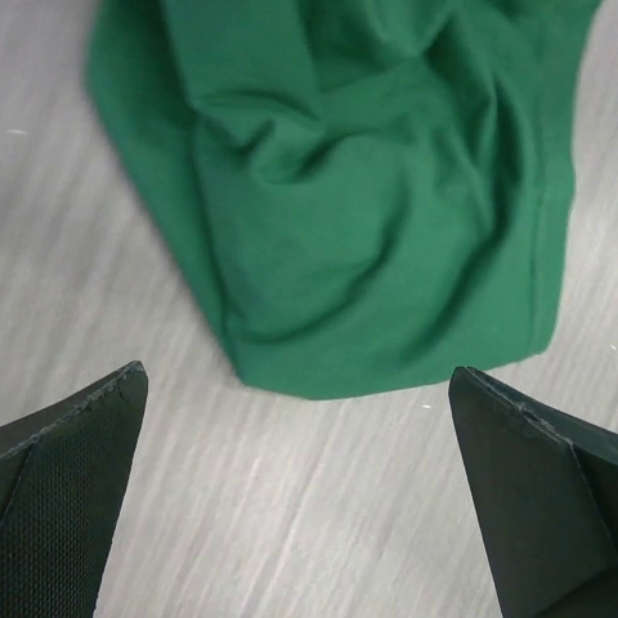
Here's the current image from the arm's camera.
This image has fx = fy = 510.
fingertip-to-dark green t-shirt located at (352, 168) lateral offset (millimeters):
right by 23
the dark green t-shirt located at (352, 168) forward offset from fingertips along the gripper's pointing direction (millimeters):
132
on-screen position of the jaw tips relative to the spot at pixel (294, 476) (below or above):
above
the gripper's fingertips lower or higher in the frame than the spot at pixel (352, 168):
lower
